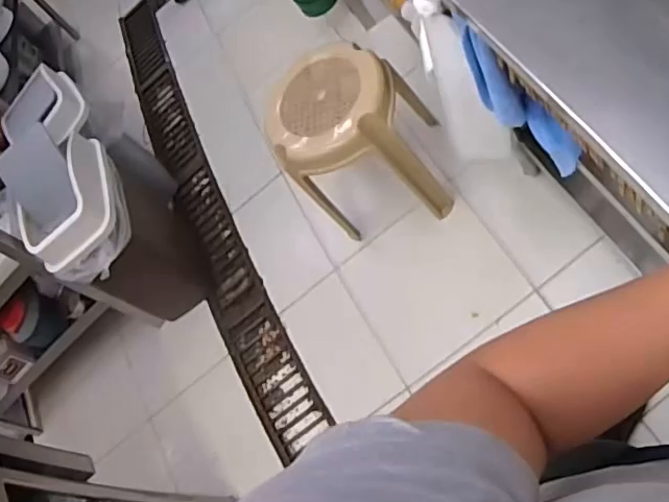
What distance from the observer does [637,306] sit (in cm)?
34.3

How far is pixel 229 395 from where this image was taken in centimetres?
184.8

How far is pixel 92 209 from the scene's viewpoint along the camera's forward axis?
157.1 centimetres

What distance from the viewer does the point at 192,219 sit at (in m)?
2.203

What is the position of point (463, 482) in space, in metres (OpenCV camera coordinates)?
(0.045, 0.091, 0.234)

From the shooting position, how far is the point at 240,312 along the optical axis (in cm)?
193.7

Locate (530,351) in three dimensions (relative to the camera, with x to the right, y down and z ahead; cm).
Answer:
(11.1, 6.0, 35.6)

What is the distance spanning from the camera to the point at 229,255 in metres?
2.053

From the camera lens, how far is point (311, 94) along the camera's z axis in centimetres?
149.6

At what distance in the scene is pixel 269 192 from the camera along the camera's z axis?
2.061m

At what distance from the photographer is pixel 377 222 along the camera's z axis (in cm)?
181.5

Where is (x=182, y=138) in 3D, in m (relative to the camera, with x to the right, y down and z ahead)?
(-0.585, -0.399, 2.349)
